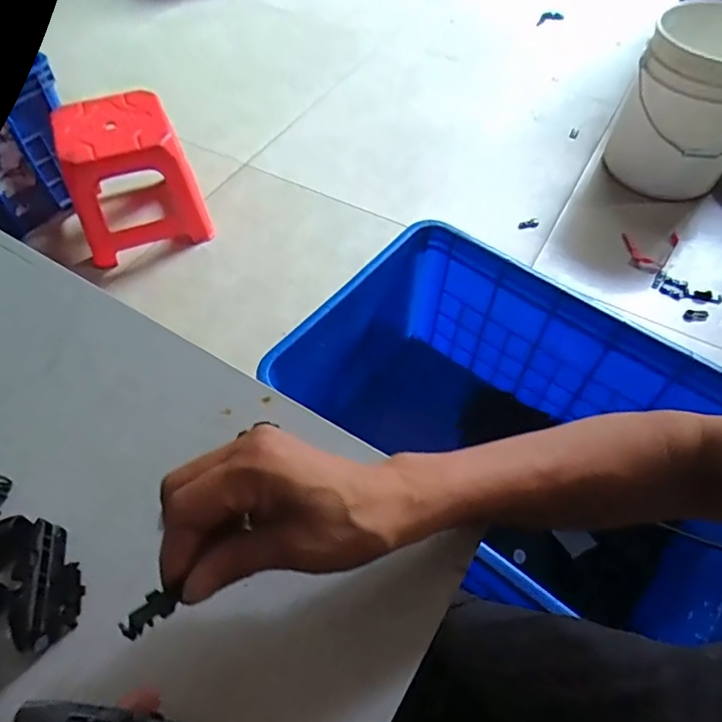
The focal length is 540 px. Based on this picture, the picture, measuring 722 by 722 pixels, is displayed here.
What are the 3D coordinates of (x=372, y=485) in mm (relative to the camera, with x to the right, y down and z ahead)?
(6, 60, 261)

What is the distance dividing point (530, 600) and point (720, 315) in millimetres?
934

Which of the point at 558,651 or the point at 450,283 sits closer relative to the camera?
the point at 558,651

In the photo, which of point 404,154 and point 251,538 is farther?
point 404,154

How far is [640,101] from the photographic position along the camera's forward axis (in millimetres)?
1299

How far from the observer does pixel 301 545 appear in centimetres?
24.0

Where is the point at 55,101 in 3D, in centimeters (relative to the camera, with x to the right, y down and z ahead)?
(-69.7, -59.1, 123.1)

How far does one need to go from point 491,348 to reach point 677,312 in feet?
1.68

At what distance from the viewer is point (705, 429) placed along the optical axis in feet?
1.06

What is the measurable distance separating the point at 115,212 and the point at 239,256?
1.213 ft

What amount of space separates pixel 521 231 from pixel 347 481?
1.23m

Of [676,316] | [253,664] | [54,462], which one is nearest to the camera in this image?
[253,664]

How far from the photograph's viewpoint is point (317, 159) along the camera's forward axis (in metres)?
1.79

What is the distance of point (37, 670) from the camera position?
0.947 feet

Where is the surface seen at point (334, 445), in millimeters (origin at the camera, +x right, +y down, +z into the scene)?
(-19, 59, 375)

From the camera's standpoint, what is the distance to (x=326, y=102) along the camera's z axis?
1.71 m

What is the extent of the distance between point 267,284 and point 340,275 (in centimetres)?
17.0

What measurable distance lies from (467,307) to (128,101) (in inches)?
36.07

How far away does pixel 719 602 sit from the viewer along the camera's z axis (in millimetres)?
579

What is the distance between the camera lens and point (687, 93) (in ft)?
3.91

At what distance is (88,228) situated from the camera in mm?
1201

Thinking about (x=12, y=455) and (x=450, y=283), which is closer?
(x=12, y=455)

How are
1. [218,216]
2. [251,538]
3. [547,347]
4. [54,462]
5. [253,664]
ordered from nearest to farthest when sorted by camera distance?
[251,538]
[253,664]
[54,462]
[547,347]
[218,216]
